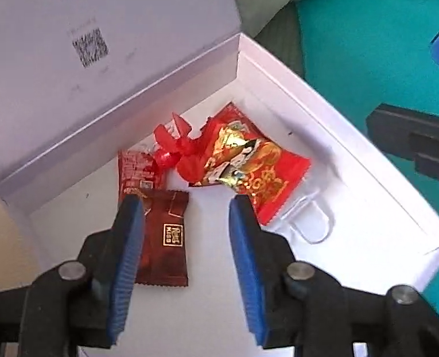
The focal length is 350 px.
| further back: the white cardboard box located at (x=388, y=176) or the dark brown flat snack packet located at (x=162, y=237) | the dark brown flat snack packet |
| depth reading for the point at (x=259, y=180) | 22.7 centimetres |
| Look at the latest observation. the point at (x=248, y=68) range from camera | 25.2 centimetres |
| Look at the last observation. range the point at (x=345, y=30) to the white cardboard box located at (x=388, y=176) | 19.2 centimetres |
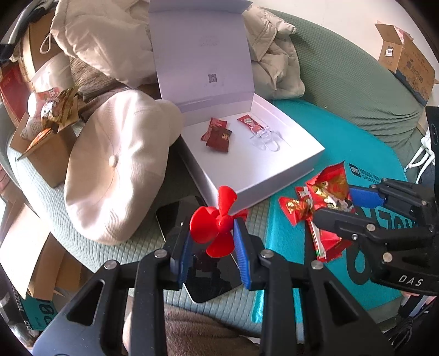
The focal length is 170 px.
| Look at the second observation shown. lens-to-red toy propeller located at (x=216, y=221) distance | 11.2 centimetres |
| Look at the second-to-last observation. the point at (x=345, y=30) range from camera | 32.0 centimetres |
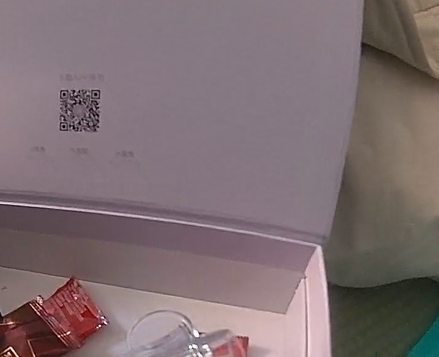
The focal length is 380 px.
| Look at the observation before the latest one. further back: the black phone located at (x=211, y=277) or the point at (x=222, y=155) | the point at (x=222, y=155) |
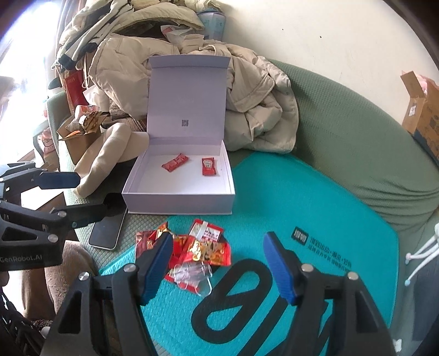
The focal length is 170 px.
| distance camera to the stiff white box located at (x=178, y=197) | 30.7 centimetres |
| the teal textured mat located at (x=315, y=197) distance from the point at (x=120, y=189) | 51.5 centimetres |
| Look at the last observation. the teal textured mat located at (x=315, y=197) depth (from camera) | 42.4 centimetres |
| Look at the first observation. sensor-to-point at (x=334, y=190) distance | 24.8 centimetres |
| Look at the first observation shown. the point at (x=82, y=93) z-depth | 18.7 centimetres |
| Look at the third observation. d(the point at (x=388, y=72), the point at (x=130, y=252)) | 15.6 centimetres |
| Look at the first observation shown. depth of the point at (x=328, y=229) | 24.2 centimetres |
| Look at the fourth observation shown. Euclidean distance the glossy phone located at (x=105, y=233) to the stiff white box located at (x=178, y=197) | 17.2 centimetres |
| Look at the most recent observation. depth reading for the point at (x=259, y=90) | 48.4 centimetres |
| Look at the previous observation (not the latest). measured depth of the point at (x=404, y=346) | 18.4 centimetres |
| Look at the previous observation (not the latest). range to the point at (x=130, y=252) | 17.6 centimetres |
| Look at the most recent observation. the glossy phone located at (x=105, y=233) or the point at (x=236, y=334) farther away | the glossy phone located at (x=105, y=233) |
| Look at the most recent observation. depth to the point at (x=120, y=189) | 36.3 centimetres |
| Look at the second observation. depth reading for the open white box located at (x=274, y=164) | 29.8 centimetres |
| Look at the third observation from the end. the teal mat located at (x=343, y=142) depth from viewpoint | 37.9 centimetres |
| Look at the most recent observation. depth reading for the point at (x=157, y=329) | 17.8 centimetres |
